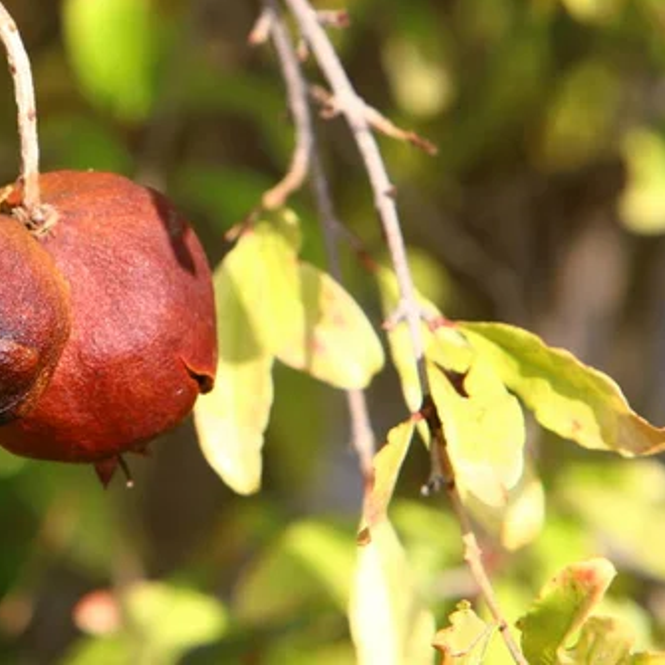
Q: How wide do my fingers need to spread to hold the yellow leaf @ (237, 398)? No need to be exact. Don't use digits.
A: twenty-one millimetres
